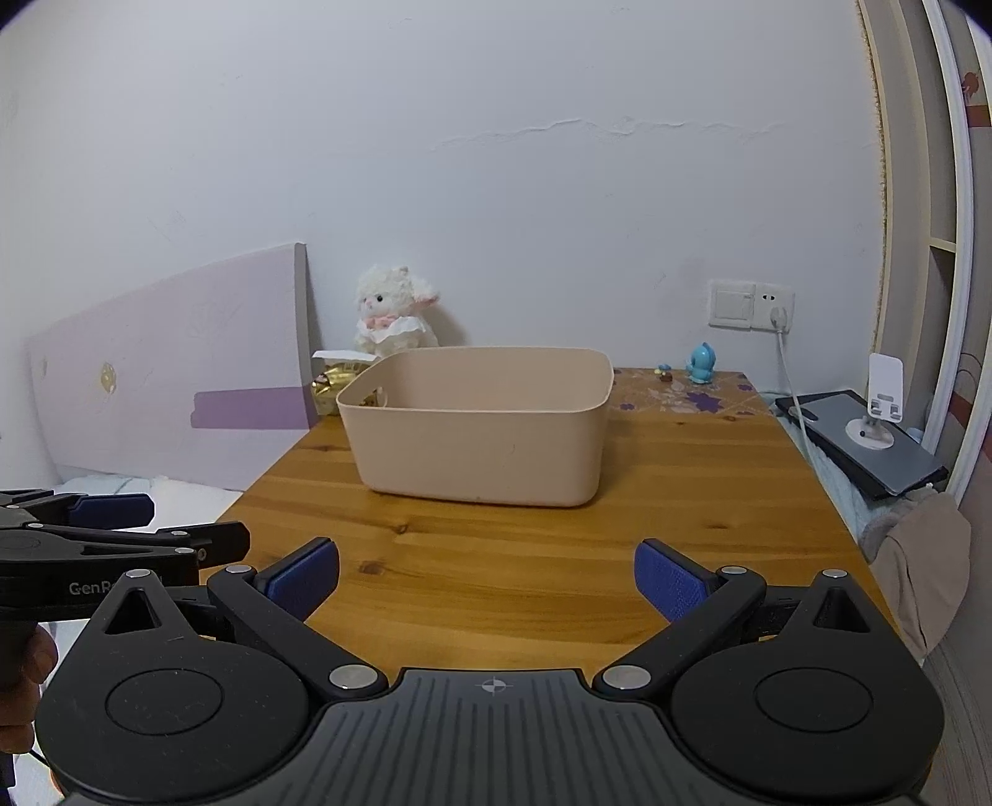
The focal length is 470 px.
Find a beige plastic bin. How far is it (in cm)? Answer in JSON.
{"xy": [477, 427], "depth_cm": 43.3}
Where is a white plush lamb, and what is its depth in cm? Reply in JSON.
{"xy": [393, 309], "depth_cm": 76.9}
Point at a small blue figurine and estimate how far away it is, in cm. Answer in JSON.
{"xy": [702, 363], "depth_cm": 73.8}
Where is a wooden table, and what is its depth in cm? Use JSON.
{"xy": [558, 558], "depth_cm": 41.5}
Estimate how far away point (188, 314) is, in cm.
89.0
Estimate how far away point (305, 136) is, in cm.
73.0
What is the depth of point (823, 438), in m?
0.627
